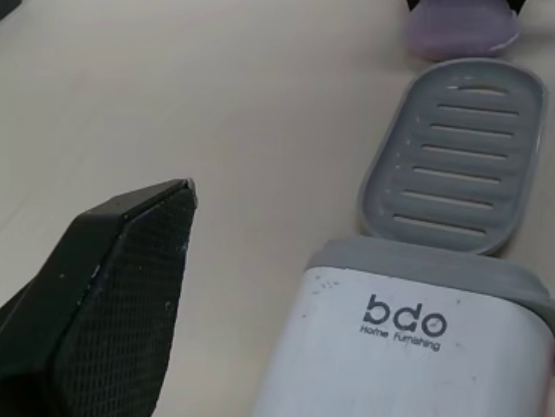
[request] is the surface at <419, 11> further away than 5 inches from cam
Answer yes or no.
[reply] Yes
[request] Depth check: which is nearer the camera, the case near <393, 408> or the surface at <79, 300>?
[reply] surface at <79, 300>
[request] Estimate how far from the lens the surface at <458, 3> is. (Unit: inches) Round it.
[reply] 9
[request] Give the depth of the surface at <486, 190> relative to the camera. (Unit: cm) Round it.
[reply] 19
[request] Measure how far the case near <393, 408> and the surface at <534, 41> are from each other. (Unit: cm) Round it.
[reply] 18
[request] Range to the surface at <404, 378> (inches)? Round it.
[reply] 5
